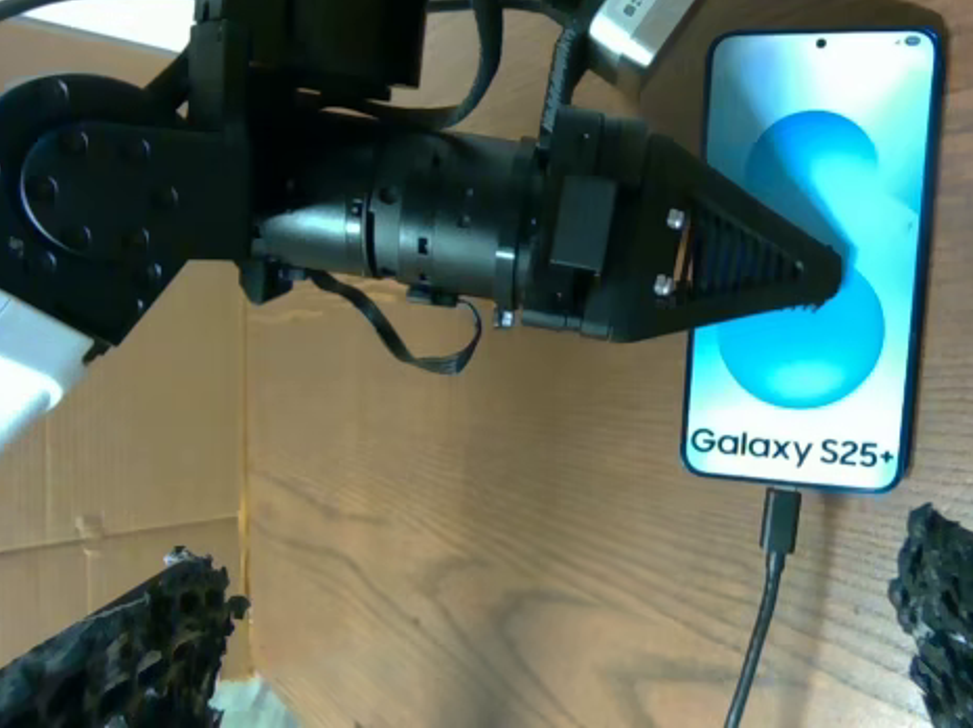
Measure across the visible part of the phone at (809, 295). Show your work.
Physical size ≈ 16.4 cm
Opposite edges: (797, 484), (828, 31)
Apparent size = sqrt((828 - 797)^2 + (484 - 31)^2) = 454 px
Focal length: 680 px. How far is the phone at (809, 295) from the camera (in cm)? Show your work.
Depth = focal length * physical size / apparent size = 680 * 16.4 / 454 = 24.6 cm
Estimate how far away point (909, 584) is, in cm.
9.1
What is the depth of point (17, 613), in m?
0.761
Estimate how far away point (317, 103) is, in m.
0.227
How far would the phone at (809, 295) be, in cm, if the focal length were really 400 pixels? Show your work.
Depth = focal length * physical size / apparent size = 400 * 16.4 / 454 = 14.4 cm
